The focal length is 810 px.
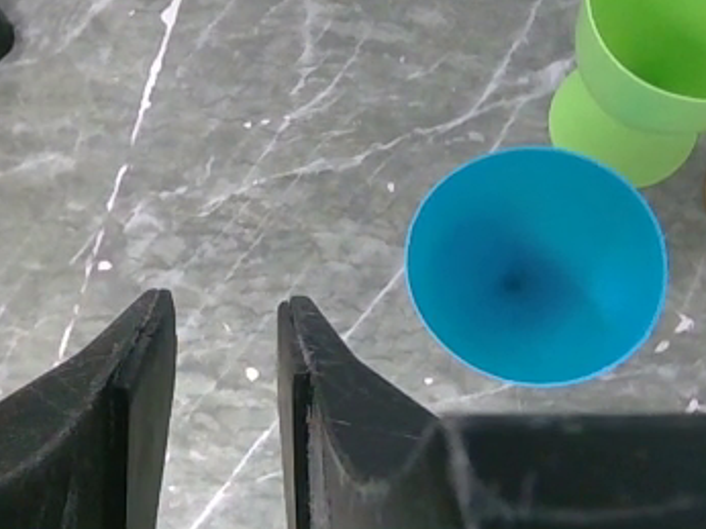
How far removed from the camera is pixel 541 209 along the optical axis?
0.331 metres

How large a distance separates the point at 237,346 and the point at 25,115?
0.676 ft

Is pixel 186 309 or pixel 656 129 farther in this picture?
pixel 186 309

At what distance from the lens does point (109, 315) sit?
47.1cm

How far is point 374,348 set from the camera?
0.448 metres

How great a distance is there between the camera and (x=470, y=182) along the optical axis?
0.990 ft

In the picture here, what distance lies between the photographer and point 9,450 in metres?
0.075

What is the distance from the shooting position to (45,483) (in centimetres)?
6.8

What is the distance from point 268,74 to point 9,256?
198 mm

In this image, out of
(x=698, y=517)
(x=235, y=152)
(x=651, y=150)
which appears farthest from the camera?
(x=235, y=152)

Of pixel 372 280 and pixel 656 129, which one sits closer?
pixel 656 129

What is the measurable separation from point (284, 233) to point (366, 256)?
4.9 cm

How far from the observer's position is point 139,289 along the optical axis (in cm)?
47.1

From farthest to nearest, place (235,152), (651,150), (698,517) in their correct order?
(235,152) > (651,150) > (698,517)

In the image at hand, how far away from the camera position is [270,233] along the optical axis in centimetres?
46.4

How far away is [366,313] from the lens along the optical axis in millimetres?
451

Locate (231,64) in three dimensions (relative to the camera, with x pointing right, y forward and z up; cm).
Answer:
(-7.4, 47.8, 12.2)

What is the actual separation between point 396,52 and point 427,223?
20.1 cm

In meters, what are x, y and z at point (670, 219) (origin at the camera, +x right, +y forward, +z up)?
(0.163, 0.436, 0.024)

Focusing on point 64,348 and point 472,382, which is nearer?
point 472,382

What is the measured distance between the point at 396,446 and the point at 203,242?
40.1cm

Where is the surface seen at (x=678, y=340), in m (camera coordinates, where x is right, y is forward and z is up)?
(0.163, 0.430, -0.037)

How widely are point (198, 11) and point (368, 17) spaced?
0.106 metres
